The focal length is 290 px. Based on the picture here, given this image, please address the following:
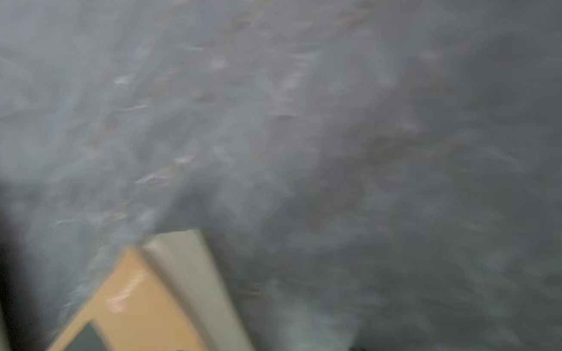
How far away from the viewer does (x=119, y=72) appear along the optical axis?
0.168 metres

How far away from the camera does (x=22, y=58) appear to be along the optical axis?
239 mm

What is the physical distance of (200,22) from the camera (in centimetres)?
13.8

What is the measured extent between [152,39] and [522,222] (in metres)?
0.171

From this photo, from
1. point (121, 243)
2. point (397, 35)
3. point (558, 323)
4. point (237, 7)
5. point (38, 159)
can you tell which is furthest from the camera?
point (38, 159)

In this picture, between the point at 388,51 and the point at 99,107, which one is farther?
the point at 99,107

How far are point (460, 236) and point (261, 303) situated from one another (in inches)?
2.91

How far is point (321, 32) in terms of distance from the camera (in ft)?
0.354

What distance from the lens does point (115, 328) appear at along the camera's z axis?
0.125 metres

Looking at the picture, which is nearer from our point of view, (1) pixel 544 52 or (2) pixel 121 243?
(1) pixel 544 52

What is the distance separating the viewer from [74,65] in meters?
0.195

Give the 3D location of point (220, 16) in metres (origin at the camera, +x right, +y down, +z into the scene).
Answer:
(-0.027, -0.065, 0.132)

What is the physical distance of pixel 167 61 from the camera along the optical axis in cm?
14.8

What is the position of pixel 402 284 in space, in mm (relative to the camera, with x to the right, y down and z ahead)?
(38, 32, 89)

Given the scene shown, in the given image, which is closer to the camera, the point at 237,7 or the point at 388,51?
the point at 388,51

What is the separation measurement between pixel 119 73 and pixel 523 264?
198mm

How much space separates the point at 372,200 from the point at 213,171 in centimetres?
7.1

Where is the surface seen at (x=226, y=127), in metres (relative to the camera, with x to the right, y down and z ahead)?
(-0.024, -0.019, 0.127)

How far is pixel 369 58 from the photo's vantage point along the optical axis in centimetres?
9.9

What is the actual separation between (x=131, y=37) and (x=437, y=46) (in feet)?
0.503

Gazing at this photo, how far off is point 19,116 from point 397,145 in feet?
0.980

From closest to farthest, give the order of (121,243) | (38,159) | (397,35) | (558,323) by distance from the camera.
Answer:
(558,323), (397,35), (121,243), (38,159)

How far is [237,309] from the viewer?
11.9 centimetres
